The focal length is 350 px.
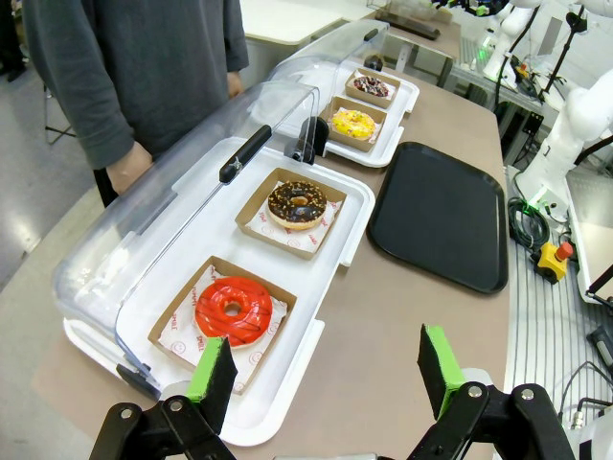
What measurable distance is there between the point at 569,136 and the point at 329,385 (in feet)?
2.864

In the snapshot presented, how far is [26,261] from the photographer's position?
131.3 cm

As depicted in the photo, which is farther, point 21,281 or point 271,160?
point 21,281

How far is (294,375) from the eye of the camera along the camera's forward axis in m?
0.382

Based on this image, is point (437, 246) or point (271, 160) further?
point (271, 160)

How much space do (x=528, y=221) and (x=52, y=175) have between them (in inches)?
90.50

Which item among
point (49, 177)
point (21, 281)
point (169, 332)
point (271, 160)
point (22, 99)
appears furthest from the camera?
point (22, 99)

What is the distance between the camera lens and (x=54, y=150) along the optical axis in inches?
70.03

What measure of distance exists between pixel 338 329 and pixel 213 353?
0.334 meters

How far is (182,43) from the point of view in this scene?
0.507 metres

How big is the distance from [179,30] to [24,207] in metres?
1.688

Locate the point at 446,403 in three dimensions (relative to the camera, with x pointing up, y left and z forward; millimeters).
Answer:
(-61, -51, 108)

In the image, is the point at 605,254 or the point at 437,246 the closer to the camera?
the point at 437,246

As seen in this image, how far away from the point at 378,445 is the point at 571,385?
0.539 metres

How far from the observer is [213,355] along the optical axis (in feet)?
0.439

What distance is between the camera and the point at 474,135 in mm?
844

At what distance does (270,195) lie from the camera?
0.553 m

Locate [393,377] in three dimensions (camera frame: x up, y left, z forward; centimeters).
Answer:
(-18.3, -11.2, 41.4)

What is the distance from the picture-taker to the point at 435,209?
24.69 inches

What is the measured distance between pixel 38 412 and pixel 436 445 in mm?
1444

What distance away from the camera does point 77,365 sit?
360 mm

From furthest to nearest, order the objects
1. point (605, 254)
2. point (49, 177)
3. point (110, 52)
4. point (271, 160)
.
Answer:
point (49, 177) > point (605, 254) > point (271, 160) > point (110, 52)

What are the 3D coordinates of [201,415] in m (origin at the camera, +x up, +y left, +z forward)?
(-0.063, 0.037, 0.107)
